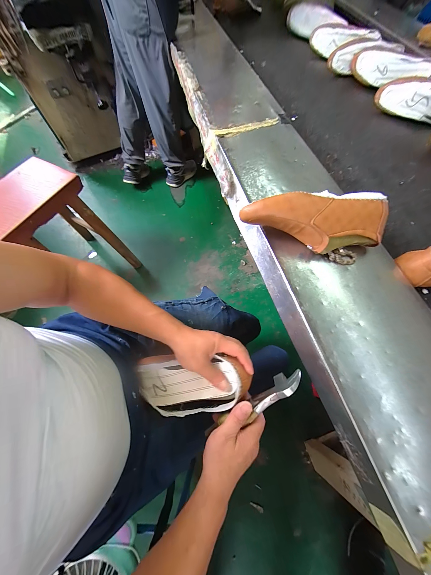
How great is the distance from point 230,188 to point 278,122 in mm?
289

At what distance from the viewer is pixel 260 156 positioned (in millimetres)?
511

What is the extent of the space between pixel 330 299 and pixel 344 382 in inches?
5.39

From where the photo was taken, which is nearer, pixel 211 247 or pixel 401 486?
pixel 401 486

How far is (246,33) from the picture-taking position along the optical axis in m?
1.02

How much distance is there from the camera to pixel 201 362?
318 millimetres

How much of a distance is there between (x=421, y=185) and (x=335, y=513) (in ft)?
3.71

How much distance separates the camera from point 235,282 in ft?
3.71

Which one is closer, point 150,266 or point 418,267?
point 418,267

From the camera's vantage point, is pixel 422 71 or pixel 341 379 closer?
pixel 341 379

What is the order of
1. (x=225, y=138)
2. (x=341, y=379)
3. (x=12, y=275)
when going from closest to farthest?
(x=12, y=275), (x=341, y=379), (x=225, y=138)

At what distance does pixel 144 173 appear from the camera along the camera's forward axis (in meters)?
1.38

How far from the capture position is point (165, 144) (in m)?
1.18

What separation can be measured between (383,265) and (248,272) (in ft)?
2.54

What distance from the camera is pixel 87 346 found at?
35.5 cm

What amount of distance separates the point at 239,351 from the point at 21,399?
0.893 ft

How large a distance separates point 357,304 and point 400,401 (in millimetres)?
152

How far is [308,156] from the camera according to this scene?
50.9 centimetres

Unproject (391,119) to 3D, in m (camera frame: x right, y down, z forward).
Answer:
(0.590, -0.561, 0.667)

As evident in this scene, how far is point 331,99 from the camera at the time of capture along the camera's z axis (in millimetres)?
686

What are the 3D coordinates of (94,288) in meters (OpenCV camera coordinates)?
(-0.194, 0.002, 0.320)

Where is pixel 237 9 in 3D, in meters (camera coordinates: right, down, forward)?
(0.116, -1.461, 1.048)

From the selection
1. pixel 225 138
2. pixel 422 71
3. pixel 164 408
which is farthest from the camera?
pixel 422 71
